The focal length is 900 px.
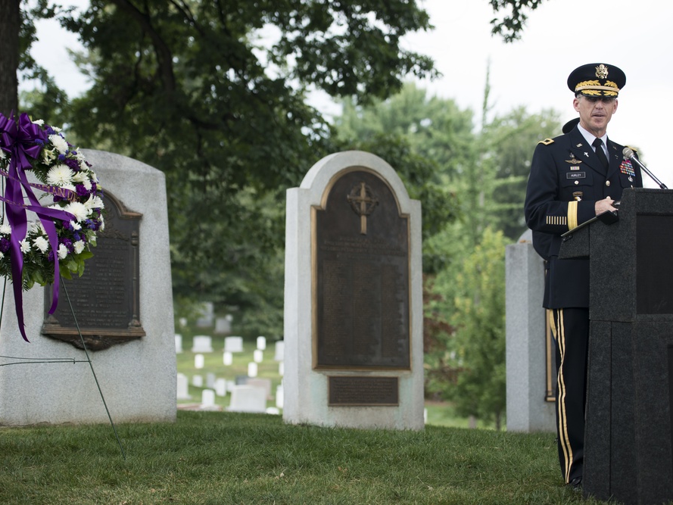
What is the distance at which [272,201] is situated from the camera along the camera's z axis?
99.9ft

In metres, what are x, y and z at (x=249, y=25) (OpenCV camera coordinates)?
(-1.67, -4.36, 17.22)

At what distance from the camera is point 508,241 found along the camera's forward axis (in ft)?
98.2

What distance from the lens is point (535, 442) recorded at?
771cm

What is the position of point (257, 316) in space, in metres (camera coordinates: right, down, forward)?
(-3.64, 2.94, 41.00)

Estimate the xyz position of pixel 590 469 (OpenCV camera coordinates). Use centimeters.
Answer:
(134, 114, 473)

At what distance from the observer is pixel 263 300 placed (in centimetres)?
4078

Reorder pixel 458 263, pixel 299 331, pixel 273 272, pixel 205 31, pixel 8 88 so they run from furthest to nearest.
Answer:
pixel 273 272 → pixel 458 263 → pixel 205 31 → pixel 8 88 → pixel 299 331

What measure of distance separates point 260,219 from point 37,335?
1066cm

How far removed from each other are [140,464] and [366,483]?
1585 mm

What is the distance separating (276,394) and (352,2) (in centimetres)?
1577

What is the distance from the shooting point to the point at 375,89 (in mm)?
16445

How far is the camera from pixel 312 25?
1581 cm

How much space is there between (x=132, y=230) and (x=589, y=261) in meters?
5.23

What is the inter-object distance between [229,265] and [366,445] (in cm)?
1260

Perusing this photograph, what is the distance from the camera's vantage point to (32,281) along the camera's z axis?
19.6 ft

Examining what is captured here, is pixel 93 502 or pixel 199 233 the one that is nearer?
pixel 93 502

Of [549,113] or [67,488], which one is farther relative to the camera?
[549,113]

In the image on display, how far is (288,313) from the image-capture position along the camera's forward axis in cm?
918

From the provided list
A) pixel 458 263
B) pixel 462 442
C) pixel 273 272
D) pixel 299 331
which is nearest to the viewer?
pixel 462 442

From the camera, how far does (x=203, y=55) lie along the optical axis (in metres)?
15.9

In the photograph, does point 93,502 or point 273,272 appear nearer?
point 93,502

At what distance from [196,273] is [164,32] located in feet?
17.9
